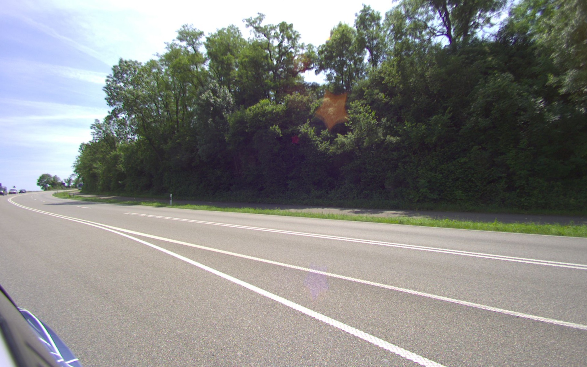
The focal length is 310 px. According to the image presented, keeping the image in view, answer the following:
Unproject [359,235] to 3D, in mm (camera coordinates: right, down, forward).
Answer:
(2075, 1503, 8980)

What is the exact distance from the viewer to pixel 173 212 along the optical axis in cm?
1928

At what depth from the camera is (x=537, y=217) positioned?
13681 mm

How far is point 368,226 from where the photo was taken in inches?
442

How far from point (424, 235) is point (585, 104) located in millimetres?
14758

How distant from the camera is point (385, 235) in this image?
8.96 metres

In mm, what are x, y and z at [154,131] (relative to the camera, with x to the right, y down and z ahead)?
(-18722, -6848, 42630)

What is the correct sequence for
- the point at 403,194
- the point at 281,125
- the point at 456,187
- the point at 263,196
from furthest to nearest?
the point at 263,196, the point at 281,125, the point at 403,194, the point at 456,187

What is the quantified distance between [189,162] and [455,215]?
28564 millimetres

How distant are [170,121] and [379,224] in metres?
49.4

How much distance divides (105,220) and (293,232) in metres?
10.2

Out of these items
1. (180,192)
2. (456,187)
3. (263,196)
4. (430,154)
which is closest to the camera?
(456,187)

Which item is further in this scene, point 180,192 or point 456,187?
point 180,192

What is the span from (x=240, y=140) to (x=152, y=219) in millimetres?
12889

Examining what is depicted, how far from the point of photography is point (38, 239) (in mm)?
9179

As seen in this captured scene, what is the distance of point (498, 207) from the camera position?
1600 cm

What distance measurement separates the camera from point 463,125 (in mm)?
18887

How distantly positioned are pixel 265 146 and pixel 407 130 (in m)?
12.7

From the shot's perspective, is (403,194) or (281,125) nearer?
(403,194)

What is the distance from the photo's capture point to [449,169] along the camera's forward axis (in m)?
17.6

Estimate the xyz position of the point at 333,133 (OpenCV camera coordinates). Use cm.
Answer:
(387, -409, 2638)

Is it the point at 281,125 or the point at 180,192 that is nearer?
the point at 281,125

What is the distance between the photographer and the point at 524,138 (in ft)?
51.4
